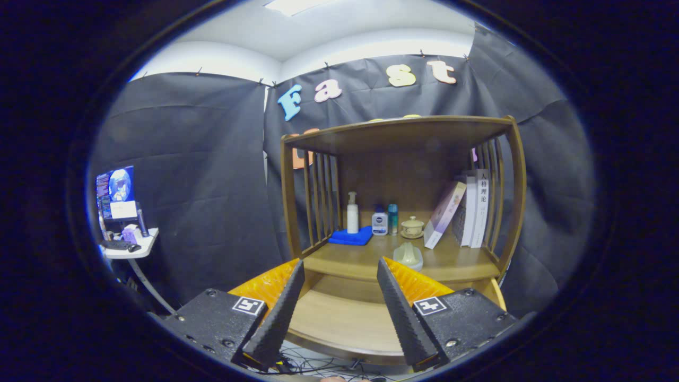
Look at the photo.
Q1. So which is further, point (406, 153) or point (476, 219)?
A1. Point (406, 153).

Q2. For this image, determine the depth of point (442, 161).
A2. 0.55 m.

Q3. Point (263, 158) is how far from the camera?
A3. 1.22 m.

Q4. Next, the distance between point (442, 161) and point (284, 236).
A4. 1.18 m.

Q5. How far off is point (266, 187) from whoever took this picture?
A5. 1.20 m.

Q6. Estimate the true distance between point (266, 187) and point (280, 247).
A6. 0.56 m.

